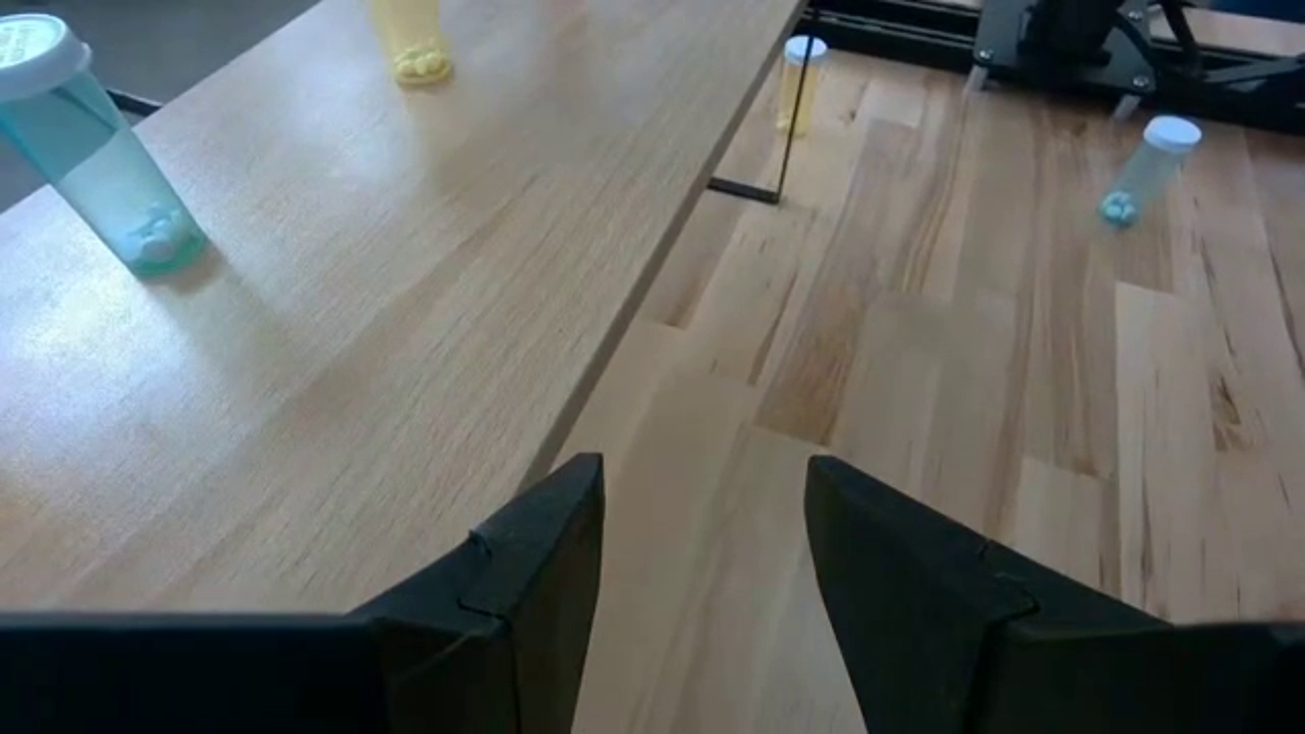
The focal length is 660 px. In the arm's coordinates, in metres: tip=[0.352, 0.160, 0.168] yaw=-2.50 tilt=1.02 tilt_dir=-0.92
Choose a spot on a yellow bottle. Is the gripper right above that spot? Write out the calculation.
Yellow bottle: pixel (404, 47)
Spot straight below the gripper: (692, 722)
Error right in the picture ≈ -0.105 m
Error up in the picture ≈ 0.192 m
Picture right, in the arm's axes = (cos(yaw), sin(yaw)) = (cos(-2.50), sin(-2.50)) = (-0.801, -0.598)
Picture up, in the arm's axes = (-sin(yaw), cos(yaw)) = (0.598, -0.801)
Move = error right · picture right + error up · picture up = -0.105 · (-0.801, -0.598) + 0.192 · (0.598, -0.801) = (0.199, -0.091) m
Goal = tip + move = (0.352, 0.160) + (0.199, -0.091) = (0.551, 0.069) m
Length of the move = √(0.199² + (-0.091)²) = 0.219 m
Lined up (within 0.02 m)? 0.219 ≥ 0.02, so no
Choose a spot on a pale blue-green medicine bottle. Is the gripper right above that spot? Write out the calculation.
Pale blue-green medicine bottle: pixel (66, 125)
Spot straight below the gripper: (692, 722)
Error right in the picture ≈ -0.153 m
Error up in the picture ≈ 0.092 m
Picture right, in the arm's axes = (cos(yaw), sin(yaw)) = (cos(-2.50), sin(-2.50)) = (-0.801, -0.598)
Picture up, in the arm's axes = (-sin(yaw), cos(yaw)) = (0.598, -0.801)
Move = error right · picture right + error up · picture up = -0.153 · (-0.801, -0.598) + 0.092 · (0.598, -0.801) = (0.178, 0.018) m
Goal = tip + move = (0.352, 0.160) + (0.178, 0.018) = (0.530, 0.178) m
Length of the move = √(0.178² + 0.018²) = 0.179 m
Lined up (within 0.02 m)? 0.179 ≥ 0.02, so no
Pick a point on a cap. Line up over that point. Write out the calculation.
Cap: pixel (1171, 133)
Spot straight below the gripper: (692, 722)
Error right in the picture ≈ 0.282 m
Error up in the picture ≈ 0.290 m
Picture right, in the arm's axes = (cos(yaw), sin(yaw)) = (cos(-2.50), sin(-2.50)) = (-0.801, -0.598)
Picture up, in the arm's axes = (-sin(yaw), cos(yaw)) = (0.598, -0.801)
Move = error right · picture right + error up · picture up = 0.282 · (-0.801, -0.598) + 0.290 · (0.598, -0.801) = (-0.052, -0.401) m
Goal = tip + move = (0.352, 0.160) + (-0.052, -0.401) = (0.300, -0.241) m
Length of the move = √((-0.052)² + (-0.401)²) = 0.404 m
Lined up already (within 0.02 m)? 0.404 ≥ 0.02, so no
